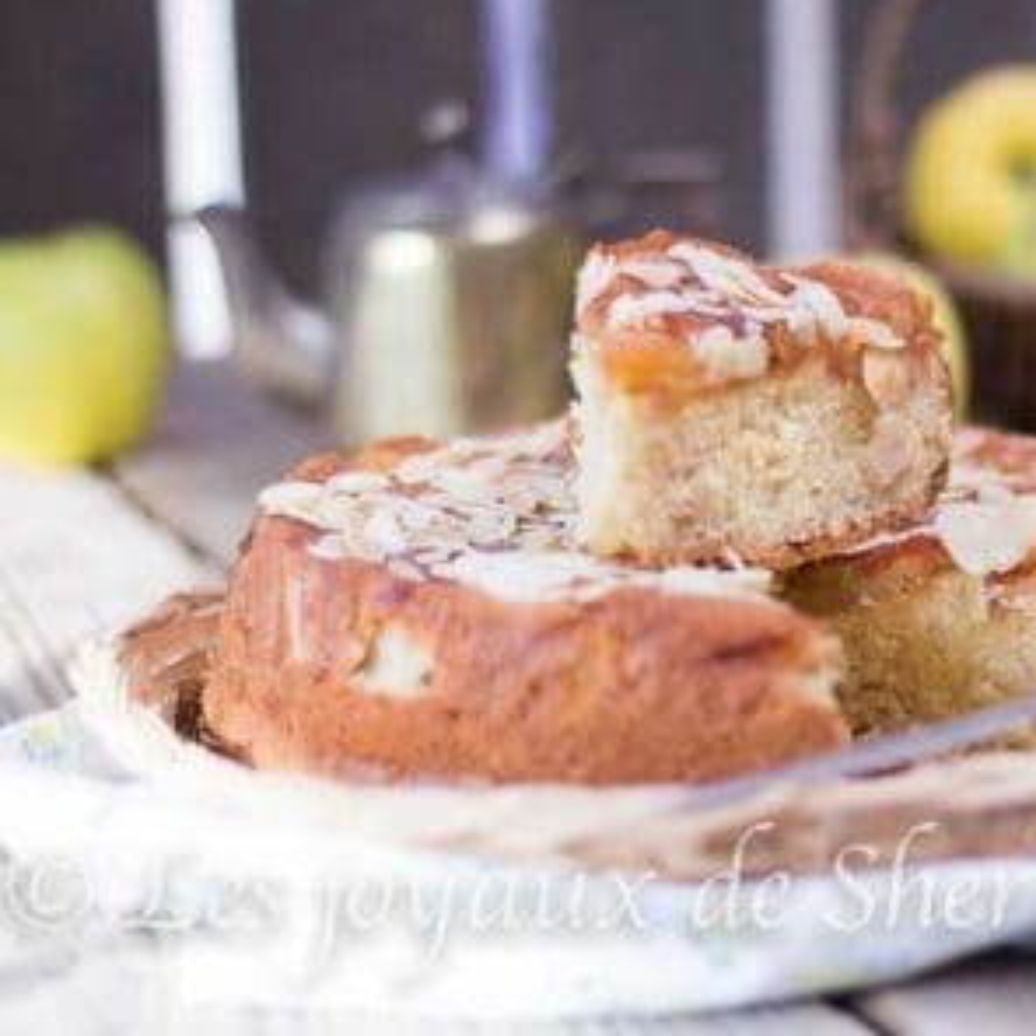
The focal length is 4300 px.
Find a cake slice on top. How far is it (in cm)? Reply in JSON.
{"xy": [750, 404], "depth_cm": 97.6}
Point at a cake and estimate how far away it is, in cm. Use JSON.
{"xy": [684, 554], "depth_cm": 96.4}
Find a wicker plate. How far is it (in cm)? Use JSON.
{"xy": [792, 817], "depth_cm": 88.0}
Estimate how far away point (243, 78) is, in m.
1.91
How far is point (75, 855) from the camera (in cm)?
94.3
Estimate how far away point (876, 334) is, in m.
1.00
